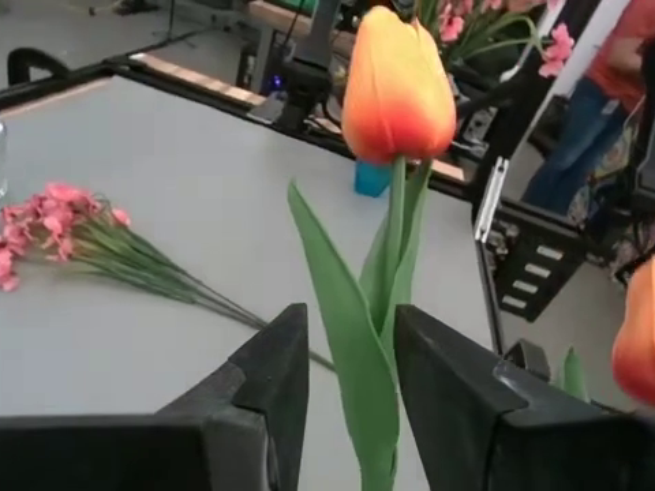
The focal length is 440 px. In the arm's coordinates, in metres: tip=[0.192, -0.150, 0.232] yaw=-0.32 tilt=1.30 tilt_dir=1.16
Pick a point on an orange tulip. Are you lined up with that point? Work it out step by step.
Orange tulip: pixel (397, 83)
Where the gripper would land if lowered vertically: (339, 350)
Offset right in the image ≈ -0.001 m
Offset up in the image ≈ 0.045 m
Image right, in the arm's axes = (cos(yaw), sin(yaw)) = (cos(-0.32), sin(-0.32)) = (0.949, -0.315)
Image up, in the arm's axes = (-sin(yaw), cos(yaw)) = (0.315, 0.949)
Move = offset right · image right + offset up · image up = -0.001 · (0.949, -0.315) + 0.045 · (0.315, 0.949) = (0.013, 0.043) m
New position = tip + move = (0.192, -0.150) + (0.013, 0.043) = (0.205, -0.107) m
Length of the move = √(0.013² + 0.043²) = 0.045 m
Lined up (within 0.02 m)? 0.045 ≥ 0.02, so no
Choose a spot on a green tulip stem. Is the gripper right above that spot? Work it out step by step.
Green tulip stem: pixel (396, 259)
Where the gripper would land if lowered vertically: (339, 350)
Offset right in the image ≈ 0.011 m
Offset up in the image ≈ 0.020 m
Image right, in the arm's axes = (cos(yaw), sin(yaw)) = (cos(-0.32), sin(-0.32)) = (0.949, -0.315)
Image up, in the arm's axes = (-sin(yaw), cos(yaw)) = (0.315, 0.949)
Move = offset right · image right + offset up · image up = 0.011 · (0.949, -0.315) + 0.020 · (0.315, 0.949) = (0.017, 0.016) m
New position = tip + move = (0.192, -0.150) + (0.017, 0.016) = (0.209, -0.134) m
Length of the move = √(0.017² + 0.016²) = 0.023 m
Lined up (within 0.02 m)? 0.023 ≥ 0.02, so no
